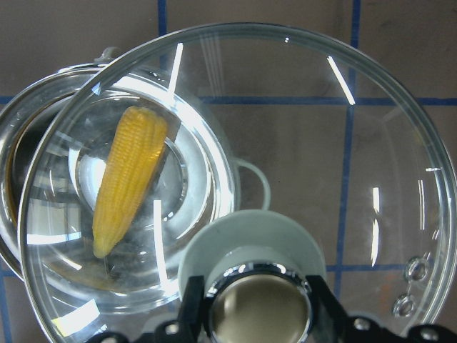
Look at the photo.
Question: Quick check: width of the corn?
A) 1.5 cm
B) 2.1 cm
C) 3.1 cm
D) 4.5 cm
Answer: D)

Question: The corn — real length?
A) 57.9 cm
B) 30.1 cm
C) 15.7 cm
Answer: C)

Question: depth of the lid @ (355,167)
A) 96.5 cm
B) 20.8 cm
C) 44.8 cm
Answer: C)

